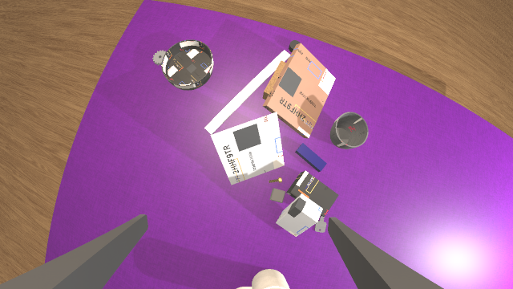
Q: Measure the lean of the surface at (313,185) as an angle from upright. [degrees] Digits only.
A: 90
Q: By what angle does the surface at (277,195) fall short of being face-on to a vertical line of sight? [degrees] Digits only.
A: 1
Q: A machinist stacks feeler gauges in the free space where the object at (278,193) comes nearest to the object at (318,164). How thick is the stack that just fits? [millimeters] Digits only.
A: 77
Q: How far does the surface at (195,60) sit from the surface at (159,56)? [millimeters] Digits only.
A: 89
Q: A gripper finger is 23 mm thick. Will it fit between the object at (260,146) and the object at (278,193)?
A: Yes
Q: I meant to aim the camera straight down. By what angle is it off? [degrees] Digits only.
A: 11
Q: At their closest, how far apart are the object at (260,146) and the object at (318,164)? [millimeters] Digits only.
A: 31
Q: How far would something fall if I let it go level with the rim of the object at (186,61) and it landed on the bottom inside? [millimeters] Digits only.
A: 33
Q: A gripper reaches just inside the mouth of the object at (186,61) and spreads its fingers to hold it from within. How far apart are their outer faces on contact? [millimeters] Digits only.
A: 110
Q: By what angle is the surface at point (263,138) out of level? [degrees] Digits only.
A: 56
